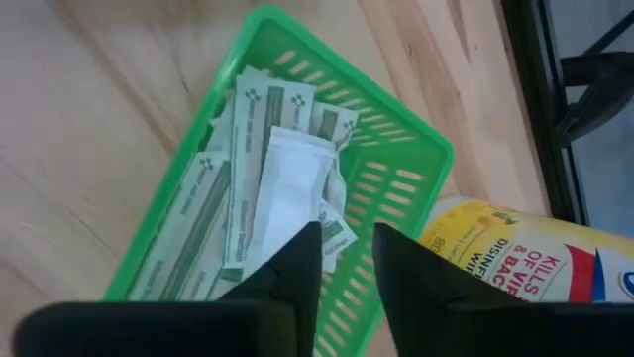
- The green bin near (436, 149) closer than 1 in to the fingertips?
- no
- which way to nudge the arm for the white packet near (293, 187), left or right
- left
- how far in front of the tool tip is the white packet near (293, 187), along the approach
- 4.1 cm
